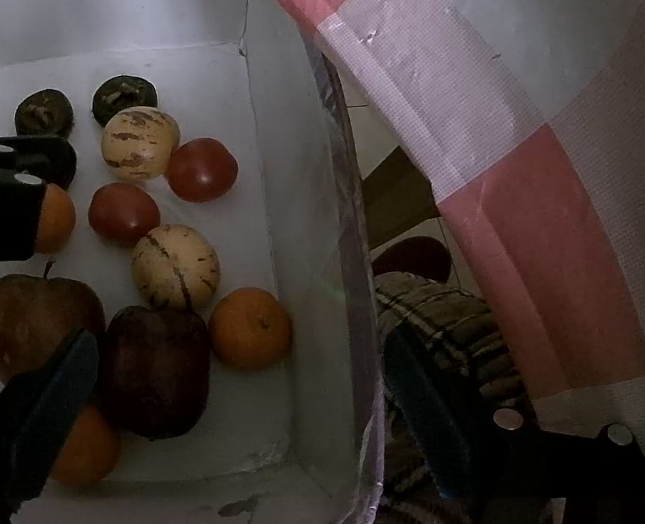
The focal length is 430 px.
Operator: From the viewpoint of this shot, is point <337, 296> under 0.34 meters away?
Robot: Yep
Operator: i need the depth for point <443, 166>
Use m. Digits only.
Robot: 0.086
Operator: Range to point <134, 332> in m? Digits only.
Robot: 0.169
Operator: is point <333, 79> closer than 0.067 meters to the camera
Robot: Nope
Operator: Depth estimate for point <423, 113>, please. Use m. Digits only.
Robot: 0.086
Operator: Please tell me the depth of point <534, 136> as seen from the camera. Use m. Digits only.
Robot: 0.071
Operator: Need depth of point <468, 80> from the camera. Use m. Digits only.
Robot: 0.078
